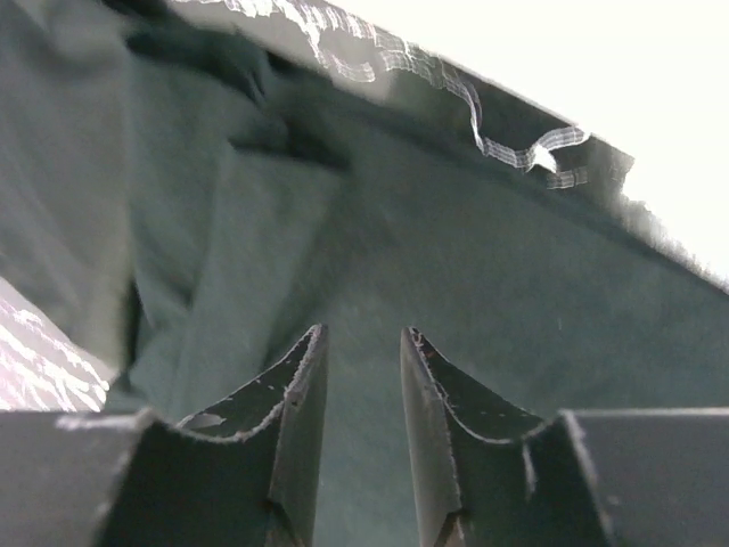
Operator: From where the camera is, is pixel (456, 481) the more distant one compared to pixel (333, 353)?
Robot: no
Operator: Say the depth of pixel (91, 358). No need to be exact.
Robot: 363 millimeters
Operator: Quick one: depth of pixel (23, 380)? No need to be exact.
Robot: 442 millimeters
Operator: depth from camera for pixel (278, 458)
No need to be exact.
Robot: 67 millimeters
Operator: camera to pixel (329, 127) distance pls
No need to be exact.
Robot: 189 millimeters
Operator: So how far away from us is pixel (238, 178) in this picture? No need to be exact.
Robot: 219 millimeters
